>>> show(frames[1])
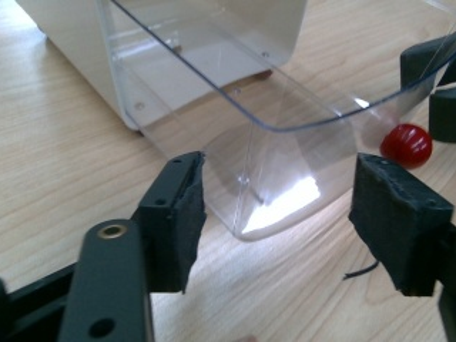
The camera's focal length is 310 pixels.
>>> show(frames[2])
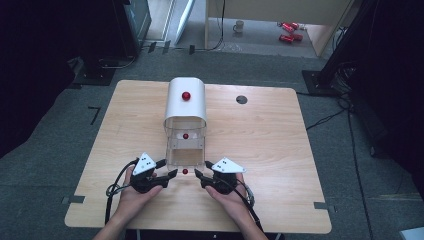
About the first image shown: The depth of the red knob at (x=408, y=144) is 9.2cm.
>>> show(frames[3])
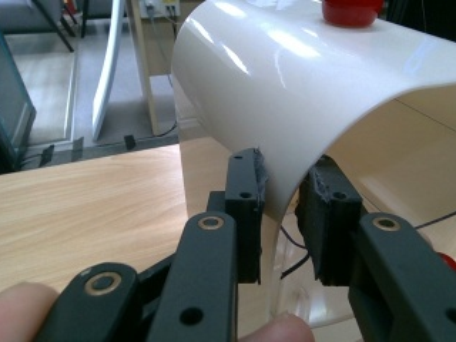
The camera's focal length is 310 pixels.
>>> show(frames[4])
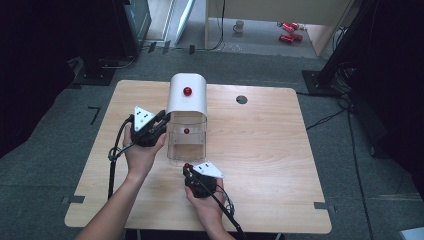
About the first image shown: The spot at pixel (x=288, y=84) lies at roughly 21.9cm from the camera.
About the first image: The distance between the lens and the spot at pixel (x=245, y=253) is 13.8cm.
